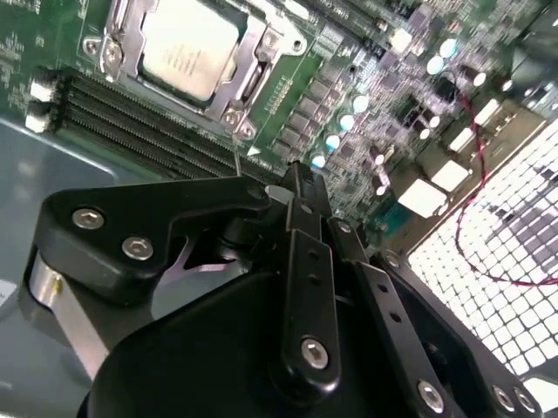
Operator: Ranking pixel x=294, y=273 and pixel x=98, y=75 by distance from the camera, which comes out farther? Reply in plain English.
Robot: Of pixel x=294, y=273 and pixel x=98, y=75, the one sitting further away is pixel x=98, y=75.
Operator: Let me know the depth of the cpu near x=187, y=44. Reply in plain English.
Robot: The range from the camera to the cpu near x=187, y=44 is 175 millimetres.
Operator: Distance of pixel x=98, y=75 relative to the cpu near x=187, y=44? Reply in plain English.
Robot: distance from the cpu near x=187, y=44 to pixel x=98, y=75 is roughly 58 millimetres
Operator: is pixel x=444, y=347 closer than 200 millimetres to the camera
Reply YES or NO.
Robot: YES
